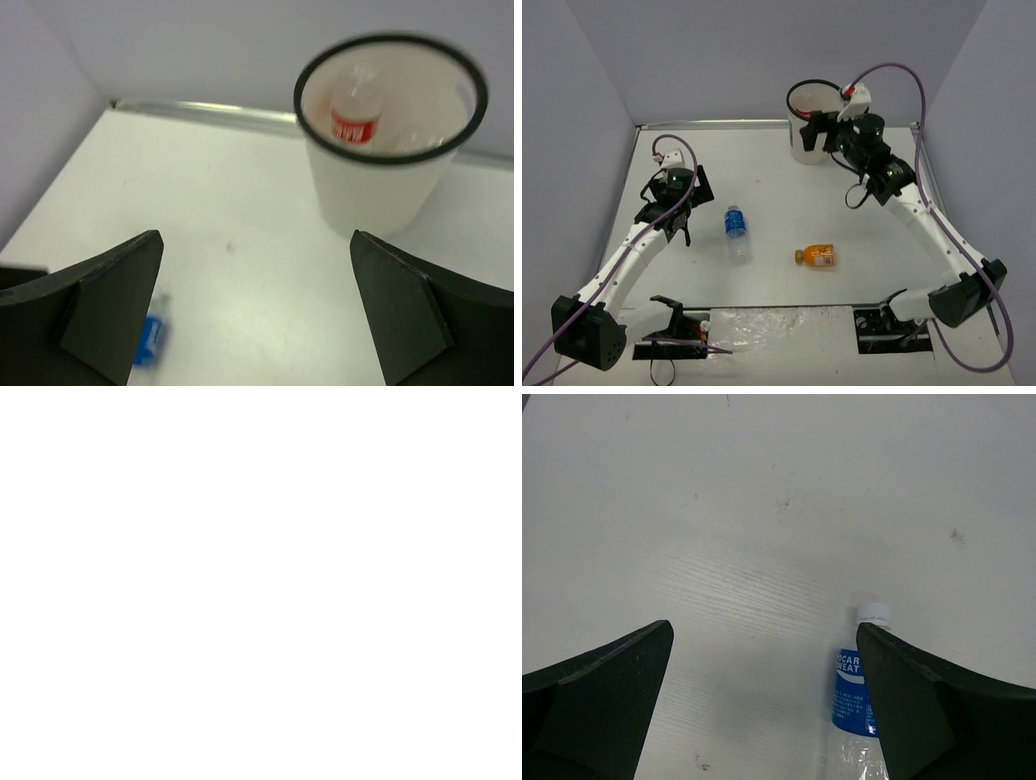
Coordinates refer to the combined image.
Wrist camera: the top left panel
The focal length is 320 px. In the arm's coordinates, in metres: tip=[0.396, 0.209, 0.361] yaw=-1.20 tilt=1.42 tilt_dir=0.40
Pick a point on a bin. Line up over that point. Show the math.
Bin: pixel (378, 194)
Spot straight below the gripper: (310, 338)
Gap right in the image ≈ 0.100 m
Gap up in the image ≈ 0.127 m
Image right, in the arm's axes = (cos(yaw), sin(yaw)) = (cos(-1.20), sin(-1.20)) = (0.362, -0.932)
Image up, in the arm's axes = (-sin(yaw), cos(yaw)) = (0.932, 0.362)
Move = gap right × image right + gap up × image up = 0.100 × (0.362, -0.932) + 0.127 × (0.932, 0.362) = (0.155, -0.047) m
Goal = tip + move = (0.396, 0.209) + (0.155, -0.047) = (0.551, 0.162) m
Length of the move = √(0.155² + (-0.047)²) = 0.162 m
Lined up before moving (within 0.02 m)? 0.162 ≥ 0.02, so no
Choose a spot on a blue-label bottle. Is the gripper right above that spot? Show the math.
Blue-label bottle: pixel (150, 339)
Spot straight below the gripper: (310, 338)
Gap right in the image ≈ -0.228 m
Gap up in the image ≈ -0.001 m
Image right, in the arm's axes = (cos(yaw), sin(yaw)) = (cos(-1.20), sin(-1.20)) = (0.362, -0.932)
Image up, in the arm's axes = (-sin(yaw), cos(yaw)) = (0.932, 0.362)
Move = gap right × image right + gap up × image up = -0.228 × (0.362, -0.932) + (-0.001) × (0.932, 0.362) = (-0.083, 0.212) m
Goal = tip + move = (0.396, 0.209) + (-0.083, 0.212) = (0.313, 0.421) m
Length of the move = √((-0.083)² + 0.212²) = 0.228 m
Lined up (within 0.02 m)? 0.228 ≥ 0.02, so no
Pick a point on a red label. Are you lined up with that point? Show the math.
Red label: pixel (353, 120)
Spot straight below the gripper: (310, 338)
Gap right in the image ≈ 0.088 m
Gap up in the image ≈ 0.227 m
Image right, in the arm's axes = (cos(yaw), sin(yaw)) = (cos(-1.20), sin(-1.20)) = (0.362, -0.932)
Image up, in the arm's axes = (-sin(yaw), cos(yaw)) = (0.932, 0.362)
Move = gap right × image right + gap up × image up = 0.088 × (0.362, -0.932) + 0.227 × (0.932, 0.362) = (0.243, 0.000) m
Goal = tip + move = (0.396, 0.209) + (0.243, 0.000) = (0.639, 0.209) m
Length of the move = √(0.243² + 0.000²) = 0.243 m
Lined up (within 0.02 m)? 0.243 ≥ 0.02, so no
